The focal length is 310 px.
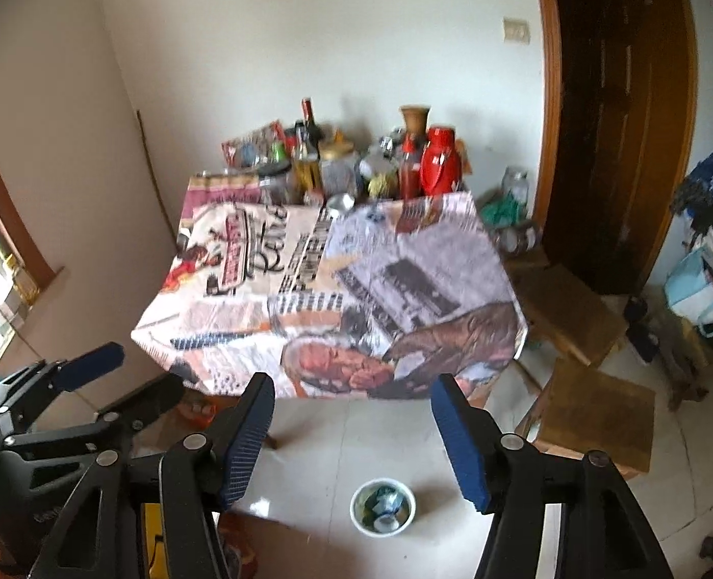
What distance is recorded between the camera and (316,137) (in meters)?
0.831

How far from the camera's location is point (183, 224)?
0.807 metres

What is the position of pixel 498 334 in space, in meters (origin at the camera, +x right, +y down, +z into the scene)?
(0.219, 0.067, 0.448)

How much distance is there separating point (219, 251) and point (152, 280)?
0.627m

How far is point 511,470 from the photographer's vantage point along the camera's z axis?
6.6 centimetres

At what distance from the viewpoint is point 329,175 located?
78.9 cm

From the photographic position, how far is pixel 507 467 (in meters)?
0.069

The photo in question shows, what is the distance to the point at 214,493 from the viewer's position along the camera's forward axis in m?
0.060

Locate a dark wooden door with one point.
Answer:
(614,119)

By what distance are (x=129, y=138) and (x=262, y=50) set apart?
0.640m

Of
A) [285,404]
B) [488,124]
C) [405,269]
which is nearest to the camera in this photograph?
[405,269]

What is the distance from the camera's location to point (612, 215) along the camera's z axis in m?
1.365

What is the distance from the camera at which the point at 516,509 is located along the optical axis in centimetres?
5.3

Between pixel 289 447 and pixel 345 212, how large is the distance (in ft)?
2.836

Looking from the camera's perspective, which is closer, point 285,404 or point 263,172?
point 263,172

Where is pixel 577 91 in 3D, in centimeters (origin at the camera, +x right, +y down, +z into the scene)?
(132.6, -120.1, 125.1)

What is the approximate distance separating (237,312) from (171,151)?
3.034 ft

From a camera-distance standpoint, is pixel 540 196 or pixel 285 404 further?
pixel 285 404
